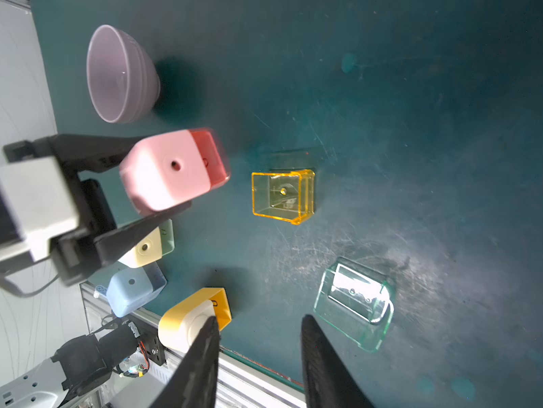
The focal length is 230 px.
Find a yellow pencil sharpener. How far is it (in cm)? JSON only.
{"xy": [283, 191], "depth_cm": 25.8}
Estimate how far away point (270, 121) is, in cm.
25.7
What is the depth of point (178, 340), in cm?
27.0
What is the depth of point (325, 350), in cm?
7.4
